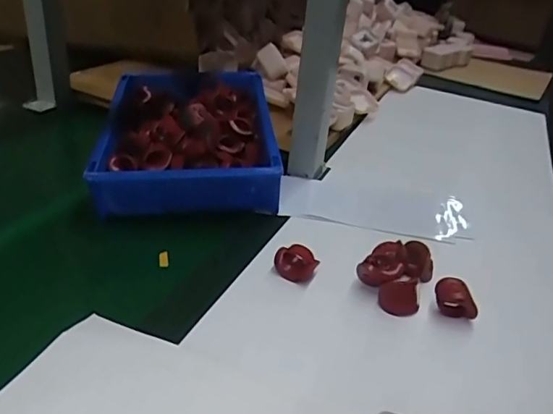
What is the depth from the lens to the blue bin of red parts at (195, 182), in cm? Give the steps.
Opposite edges: (83, 172), (283, 171)
Physical span across the line of sight: about 26.7 cm
Span in pixels = sqrt((283 - 83)^2 + (172 - 171)^2) = 200 px
Focal length: about 510 px
Depth = focal length * physical span / span in pixels = 510 * 26.7 / 200 = 68.1 cm
